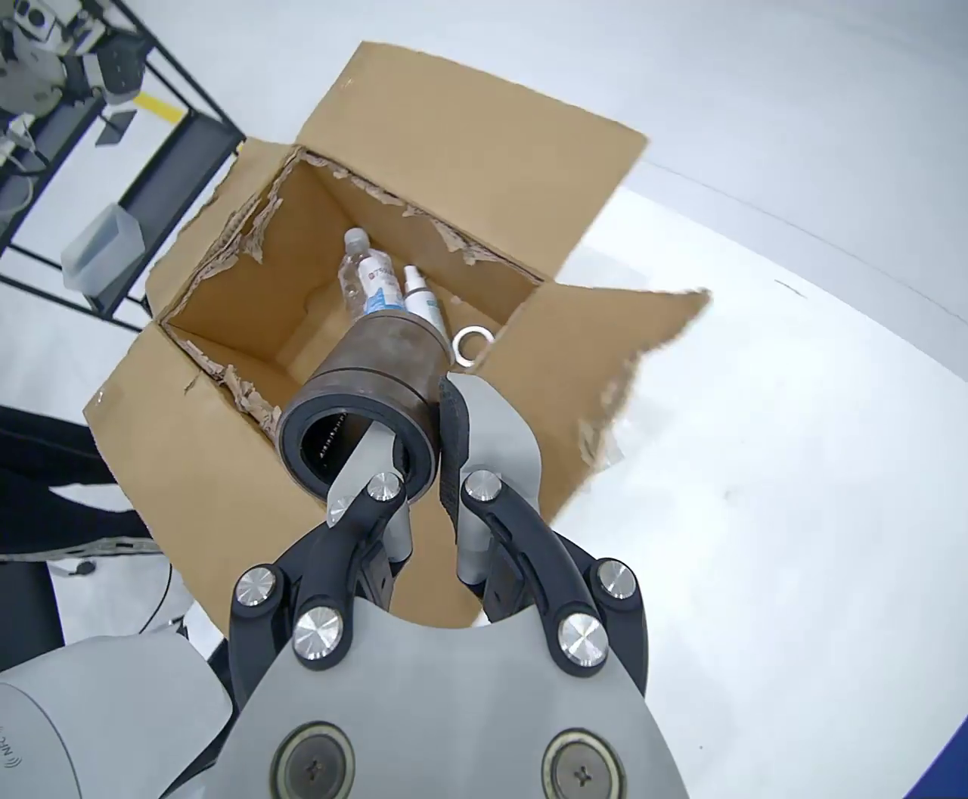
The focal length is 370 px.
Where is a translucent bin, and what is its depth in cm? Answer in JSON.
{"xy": [103, 246], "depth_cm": 109.7}
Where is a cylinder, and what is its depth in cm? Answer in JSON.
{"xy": [370, 378], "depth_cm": 10.6}
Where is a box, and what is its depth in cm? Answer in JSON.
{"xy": [468, 150], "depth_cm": 28.6}
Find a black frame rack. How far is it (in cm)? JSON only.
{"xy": [164, 163], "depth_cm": 120.7}
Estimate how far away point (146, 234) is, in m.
1.146
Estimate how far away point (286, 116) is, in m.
1.619
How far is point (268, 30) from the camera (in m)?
1.821
